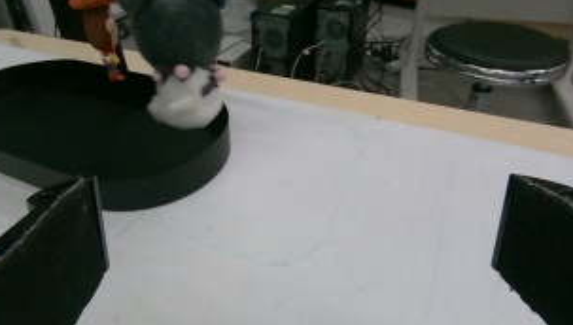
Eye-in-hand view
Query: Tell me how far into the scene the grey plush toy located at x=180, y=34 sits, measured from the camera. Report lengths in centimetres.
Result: Somewhere near 29.1 centimetres.
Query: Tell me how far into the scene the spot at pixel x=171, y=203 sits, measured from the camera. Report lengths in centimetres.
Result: Somewhere near 30.5 centimetres.
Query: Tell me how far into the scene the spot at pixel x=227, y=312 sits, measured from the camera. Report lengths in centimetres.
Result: Somewhere near 23.2 centimetres.
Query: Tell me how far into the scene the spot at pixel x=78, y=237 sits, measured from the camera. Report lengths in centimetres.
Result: Somewhere near 7.4 centimetres.
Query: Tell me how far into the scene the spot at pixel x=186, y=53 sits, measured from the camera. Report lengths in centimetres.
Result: Somewhere near 29.5 centimetres.
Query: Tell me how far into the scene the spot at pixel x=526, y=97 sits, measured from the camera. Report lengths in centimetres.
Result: Somewhere near 181.5 centimetres.
